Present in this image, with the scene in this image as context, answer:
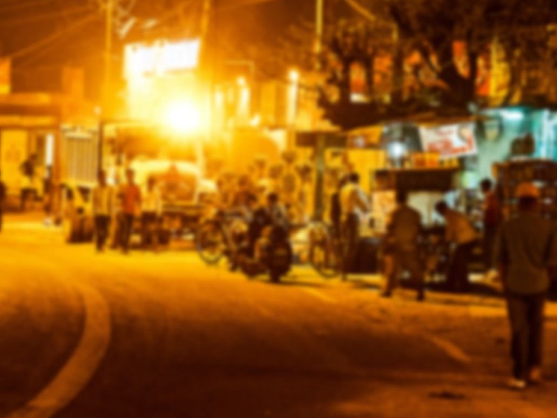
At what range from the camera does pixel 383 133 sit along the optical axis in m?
32.5

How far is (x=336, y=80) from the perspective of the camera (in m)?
33.1

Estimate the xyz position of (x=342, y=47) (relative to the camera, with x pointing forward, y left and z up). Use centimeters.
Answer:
(3388, -175, 442)

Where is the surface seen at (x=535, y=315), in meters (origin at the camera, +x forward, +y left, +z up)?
(11.29, -2.37, -0.98)

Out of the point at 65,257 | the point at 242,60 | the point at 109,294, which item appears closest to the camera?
the point at 109,294

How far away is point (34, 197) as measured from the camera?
194 feet

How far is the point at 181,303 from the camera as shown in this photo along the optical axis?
59.6 feet

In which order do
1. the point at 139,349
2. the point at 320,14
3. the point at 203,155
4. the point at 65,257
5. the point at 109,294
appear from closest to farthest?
1. the point at 139,349
2. the point at 109,294
3. the point at 65,257
4. the point at 320,14
5. the point at 203,155

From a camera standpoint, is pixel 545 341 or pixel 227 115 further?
pixel 227 115

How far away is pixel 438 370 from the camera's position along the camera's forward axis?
40.1 feet

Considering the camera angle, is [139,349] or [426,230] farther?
[426,230]

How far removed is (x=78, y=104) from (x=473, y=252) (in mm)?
41886

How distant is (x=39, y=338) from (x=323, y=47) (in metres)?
22.0

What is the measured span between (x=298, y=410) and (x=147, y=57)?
5062 centimetres

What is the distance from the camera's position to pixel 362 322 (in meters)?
16.7

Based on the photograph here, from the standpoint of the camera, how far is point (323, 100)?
107ft

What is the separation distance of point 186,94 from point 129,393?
150 feet

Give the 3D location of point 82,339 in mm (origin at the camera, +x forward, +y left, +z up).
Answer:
(13727, 2124, -1414)

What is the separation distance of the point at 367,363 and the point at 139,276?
1127 centimetres

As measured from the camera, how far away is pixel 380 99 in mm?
31090

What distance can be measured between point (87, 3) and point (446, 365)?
70571mm

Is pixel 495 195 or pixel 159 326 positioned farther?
pixel 495 195

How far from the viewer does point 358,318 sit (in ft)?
56.3
